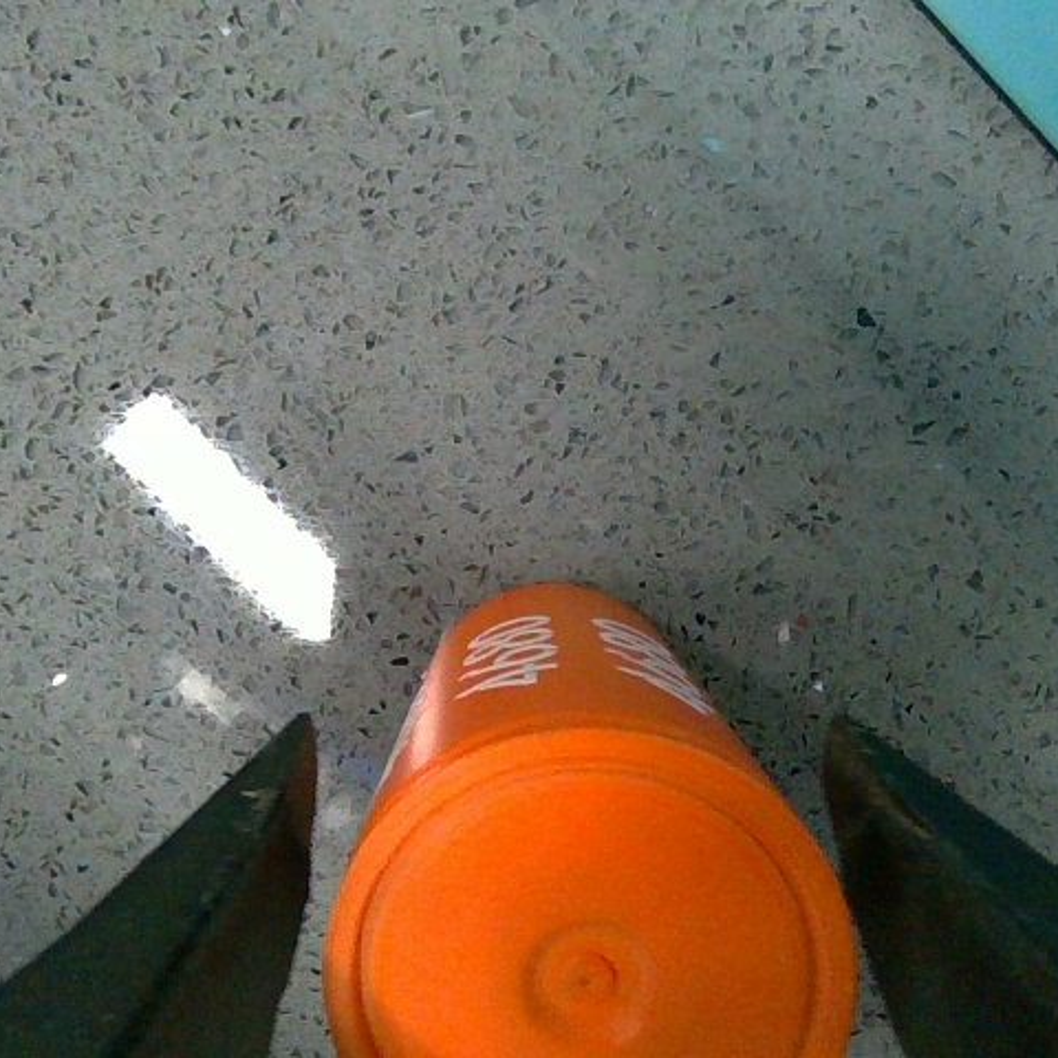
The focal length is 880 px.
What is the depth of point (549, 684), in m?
0.086
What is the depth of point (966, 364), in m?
0.143
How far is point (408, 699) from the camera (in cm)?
15.2
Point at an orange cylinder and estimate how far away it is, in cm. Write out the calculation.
Pixel: (591, 884)
Edge pixels: (369, 819), (801, 819)
Span in the image = 801 - 369 = 432 px
Actual span: about 3.6 cm
Distance = focal length * actual span / span in the image = 880 * 3.6 / 432 = 7.3 cm
